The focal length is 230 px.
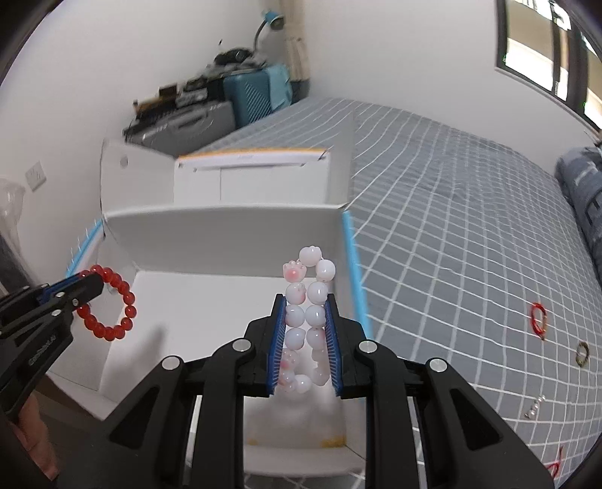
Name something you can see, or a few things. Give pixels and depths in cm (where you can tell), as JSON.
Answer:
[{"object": "dark ring-shaped bracelet", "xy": [582, 354]}, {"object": "red string bracelet", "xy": [539, 318]}, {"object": "grey checked bed", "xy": [452, 211], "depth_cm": 47.0}]

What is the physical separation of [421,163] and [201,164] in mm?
637

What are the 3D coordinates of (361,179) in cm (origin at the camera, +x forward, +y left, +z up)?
(55.4, -13.3, 16.3)

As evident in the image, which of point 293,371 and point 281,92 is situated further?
point 281,92

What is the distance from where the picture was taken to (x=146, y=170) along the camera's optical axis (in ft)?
1.12

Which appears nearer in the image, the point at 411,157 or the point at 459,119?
the point at 411,157

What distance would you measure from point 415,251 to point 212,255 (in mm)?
322

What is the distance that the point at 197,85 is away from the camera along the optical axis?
2.474ft

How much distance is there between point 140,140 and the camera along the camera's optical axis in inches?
22.69

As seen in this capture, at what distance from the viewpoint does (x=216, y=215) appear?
244 mm

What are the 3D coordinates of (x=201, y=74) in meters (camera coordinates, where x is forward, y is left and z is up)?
(0.773, 0.492, 0.793)

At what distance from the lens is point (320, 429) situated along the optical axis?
0.599 feet

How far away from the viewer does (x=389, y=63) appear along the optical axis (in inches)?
31.97

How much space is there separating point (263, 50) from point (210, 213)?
1336 mm

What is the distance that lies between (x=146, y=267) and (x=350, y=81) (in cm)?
121.6

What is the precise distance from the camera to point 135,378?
0.648ft

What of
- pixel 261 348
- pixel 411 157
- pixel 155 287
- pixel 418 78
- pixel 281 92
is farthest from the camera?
pixel 281 92

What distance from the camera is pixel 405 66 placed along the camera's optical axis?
0.78 metres
